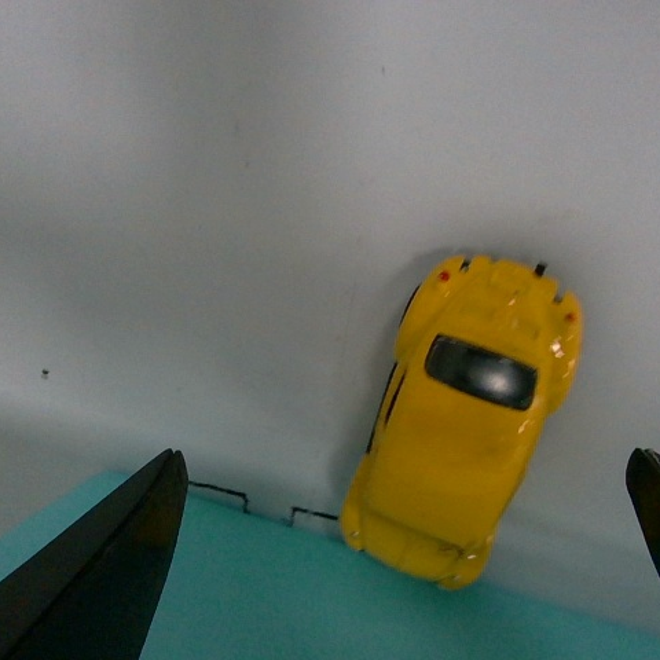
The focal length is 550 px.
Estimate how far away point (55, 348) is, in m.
0.202
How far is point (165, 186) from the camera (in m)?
0.165
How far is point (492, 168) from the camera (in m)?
0.139
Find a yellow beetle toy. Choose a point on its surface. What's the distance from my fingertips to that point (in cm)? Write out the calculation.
Where the fingertips would meet: pixel (396, 453), depth ≈ 10.2 cm
Yellow beetle toy: pixel (466, 428), depth ≈ 12.3 cm
Ahead = object depth − fingertip depth = 12.3 − 10.2 = 2.1 cm
Right of the fingertips ≈ 1.8 cm
Down from the fingertips ≈ -0.1 cm
Total distance = √(ahead² + right² + down²) = √(2.1² + 1.8² + (-0.1)²) = 2.8 cm
